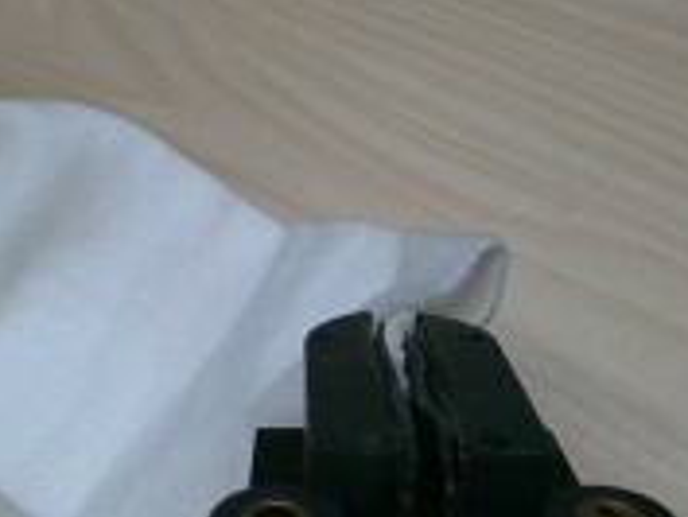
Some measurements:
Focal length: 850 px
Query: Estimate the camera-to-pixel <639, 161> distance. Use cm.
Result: 23.0 centimetres.
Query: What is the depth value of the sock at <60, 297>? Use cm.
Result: 18.9 centimetres.
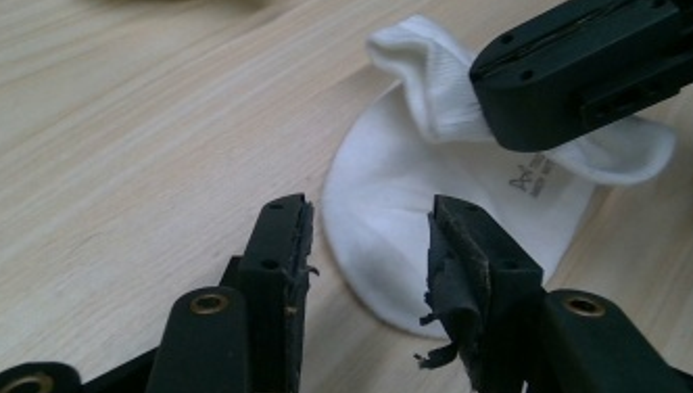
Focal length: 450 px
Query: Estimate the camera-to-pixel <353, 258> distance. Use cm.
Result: 13.3 centimetres.
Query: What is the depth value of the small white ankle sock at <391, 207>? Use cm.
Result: 14.5 centimetres.
